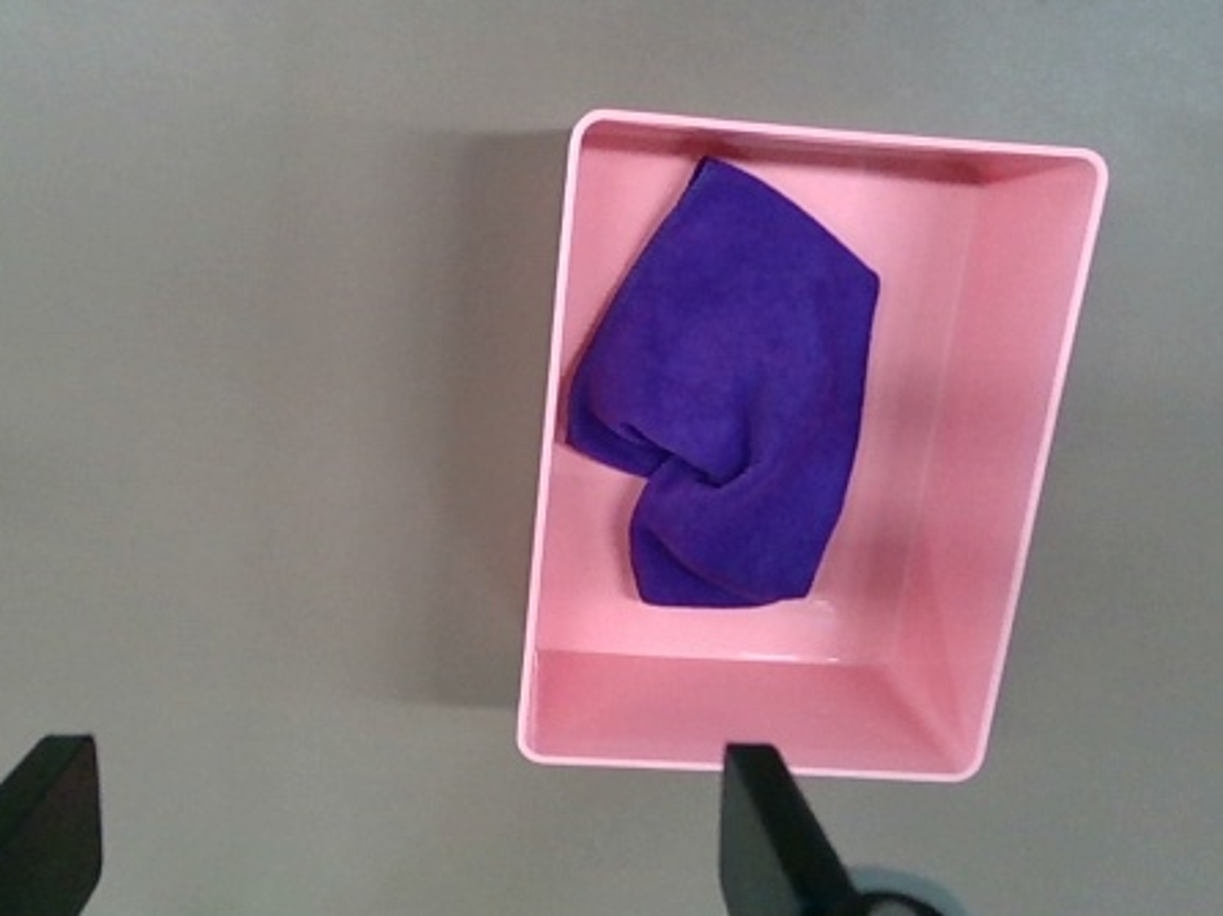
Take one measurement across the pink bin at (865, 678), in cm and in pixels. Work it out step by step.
Real span ≈ 25.1 cm
Edges: (546, 431), (1040, 475)
Span in the image = sqrt((1040 - 546)^2 + (475 - 431)^2) = 496 px
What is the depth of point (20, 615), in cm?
61.5
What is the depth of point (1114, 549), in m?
0.619
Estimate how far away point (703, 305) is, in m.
0.564
